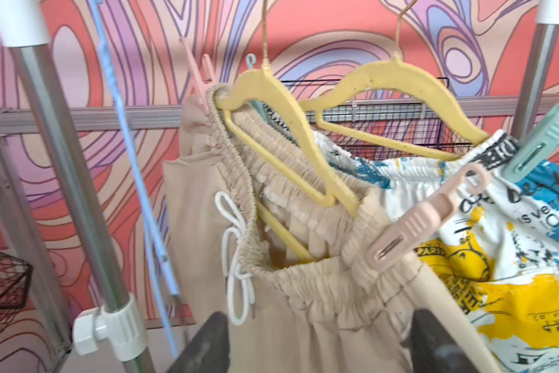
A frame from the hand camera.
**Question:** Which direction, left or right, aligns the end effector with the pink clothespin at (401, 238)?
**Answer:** Right, that's it.

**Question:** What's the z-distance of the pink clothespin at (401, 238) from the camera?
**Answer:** I'd say 16.3 cm.

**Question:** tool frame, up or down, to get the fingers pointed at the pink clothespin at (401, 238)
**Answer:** It's down.

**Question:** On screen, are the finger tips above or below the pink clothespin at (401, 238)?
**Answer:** The finger tips appear below the pink clothespin at (401, 238) in the frame.

